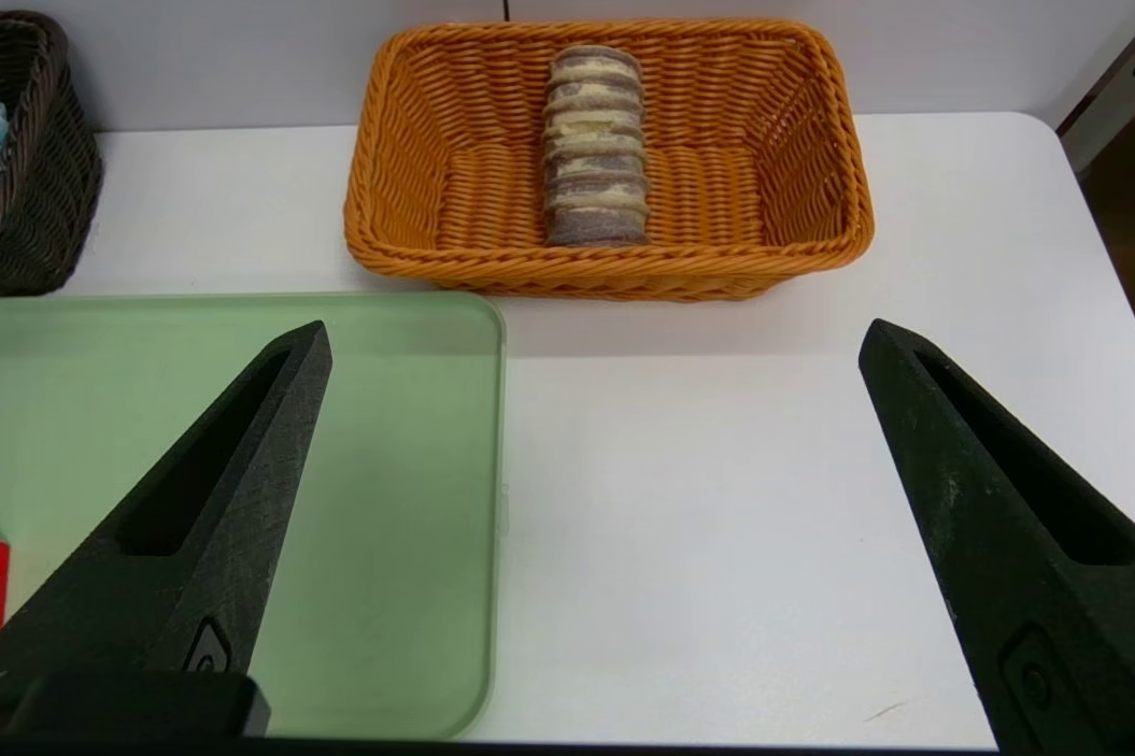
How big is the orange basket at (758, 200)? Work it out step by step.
Physical size ~ 29.6 cm
Opposite edges: (352, 165), (860, 158)
Size in pixels = sqrt((860 - 352)**2 + (165 - 158)**2) = 508 px
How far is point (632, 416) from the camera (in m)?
0.43
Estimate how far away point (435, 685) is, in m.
0.36
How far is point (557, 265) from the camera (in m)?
0.38
